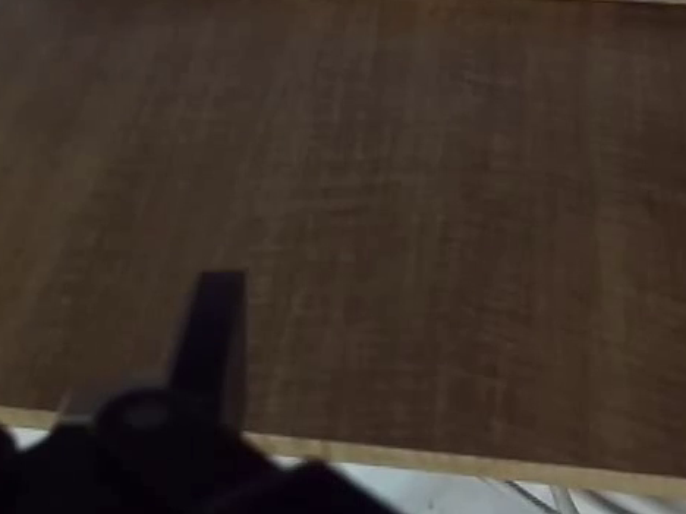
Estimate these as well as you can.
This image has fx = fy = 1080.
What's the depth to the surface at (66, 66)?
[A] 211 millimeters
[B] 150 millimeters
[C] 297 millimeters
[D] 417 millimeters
D
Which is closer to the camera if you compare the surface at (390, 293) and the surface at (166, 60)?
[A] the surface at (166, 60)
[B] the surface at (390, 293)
B
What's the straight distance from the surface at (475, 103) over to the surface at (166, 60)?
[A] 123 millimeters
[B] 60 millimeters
A
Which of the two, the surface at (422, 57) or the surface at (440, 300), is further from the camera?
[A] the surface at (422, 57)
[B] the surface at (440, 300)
A
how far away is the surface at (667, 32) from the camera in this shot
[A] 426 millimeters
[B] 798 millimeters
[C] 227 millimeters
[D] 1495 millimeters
A
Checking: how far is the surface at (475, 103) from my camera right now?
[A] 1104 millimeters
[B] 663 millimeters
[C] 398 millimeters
C
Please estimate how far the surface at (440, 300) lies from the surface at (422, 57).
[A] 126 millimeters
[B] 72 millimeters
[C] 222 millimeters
A
